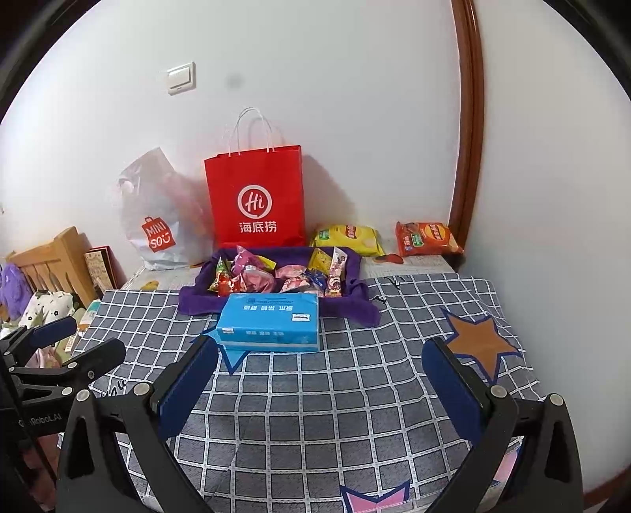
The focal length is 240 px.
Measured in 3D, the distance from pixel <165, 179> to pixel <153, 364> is 41 cm.
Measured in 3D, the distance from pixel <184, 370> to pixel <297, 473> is 23 cm.
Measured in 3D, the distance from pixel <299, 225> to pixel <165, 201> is 34 cm.
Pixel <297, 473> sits 20 cm from the camera.
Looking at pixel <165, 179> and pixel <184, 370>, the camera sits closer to pixel <184, 370>.
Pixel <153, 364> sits 32 cm from the camera.
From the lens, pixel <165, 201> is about 48 cm away.
